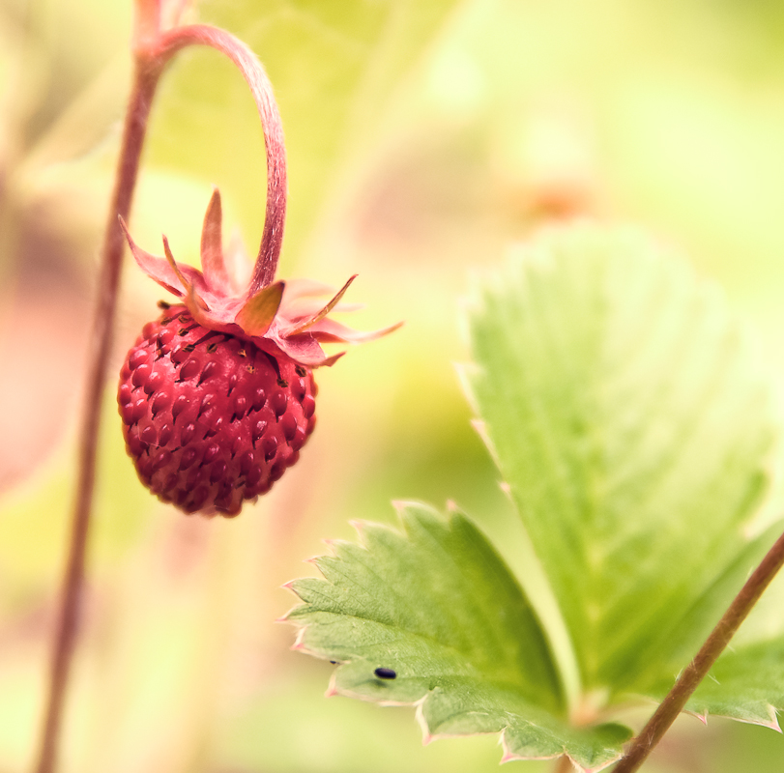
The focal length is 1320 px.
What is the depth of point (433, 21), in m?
0.091
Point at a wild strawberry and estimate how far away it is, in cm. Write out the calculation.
Pixel: (222, 378)
Edges: (190, 511), (217, 192)
Span in the image = sqrt((217 - 190)^2 + (511 - 192)^2) = 320 px
Real span: about 1.7 cm
Depth = focal length * real span / span in the image = 1320 * 1.7 / 320 = 7.0 cm
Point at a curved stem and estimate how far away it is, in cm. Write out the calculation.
Pixel: (267, 125)
Edges: (215, 28), (271, 283)
Span in the image = sqrt((271 - 215)^2 + (283 - 28)^2) = 261 px
Real span: about 1.3 cm
Depth = focal length * real span / span in the image = 1320 * 1.3 / 261 = 6.6 cm
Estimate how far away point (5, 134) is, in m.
0.101
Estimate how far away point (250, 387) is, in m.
0.068
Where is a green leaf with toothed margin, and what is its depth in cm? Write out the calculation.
Pixel: (624, 444)
Edges: (581, 228), (670, 680)
Span in the image = sqrt((670 - 581)^2 + (680 - 228)^2) = 461 px
Real span: about 3.1 cm
Depth = focal length * real span / span in the image = 1320 * 3.1 / 461 = 8.9 cm
